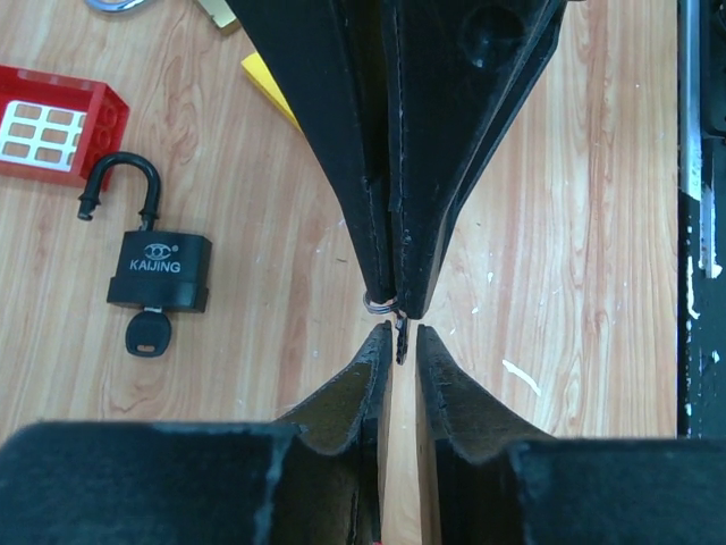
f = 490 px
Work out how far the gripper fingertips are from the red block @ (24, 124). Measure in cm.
34.5 centimeters.
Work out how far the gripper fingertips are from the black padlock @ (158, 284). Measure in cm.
21.3 centimeters.
